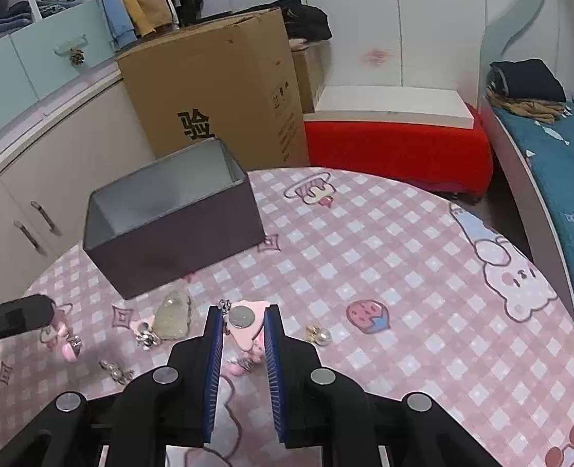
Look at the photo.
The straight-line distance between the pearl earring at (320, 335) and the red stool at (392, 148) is 43.7 inches.
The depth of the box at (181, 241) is 9.7 inches.
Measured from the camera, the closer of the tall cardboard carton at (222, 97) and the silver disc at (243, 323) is the silver disc.
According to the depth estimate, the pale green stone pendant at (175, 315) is 9.1 inches from the camera.
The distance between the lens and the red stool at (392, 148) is 46.0 inches.
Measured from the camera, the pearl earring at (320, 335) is 8.2 inches away.
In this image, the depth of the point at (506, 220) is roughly 45.1 inches.
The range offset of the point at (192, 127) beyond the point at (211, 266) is 24.5 inches.
